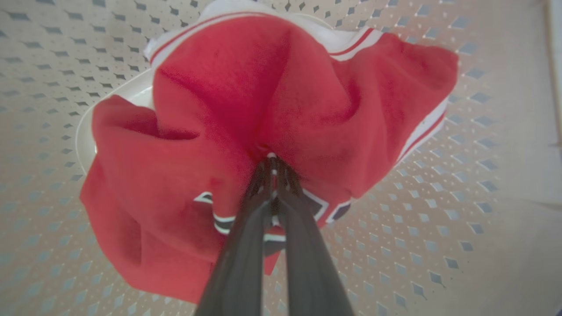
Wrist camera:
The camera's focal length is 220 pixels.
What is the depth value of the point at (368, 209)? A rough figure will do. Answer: approximately 200mm
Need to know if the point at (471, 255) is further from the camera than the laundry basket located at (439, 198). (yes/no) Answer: no
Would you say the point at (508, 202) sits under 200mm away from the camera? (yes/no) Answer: yes
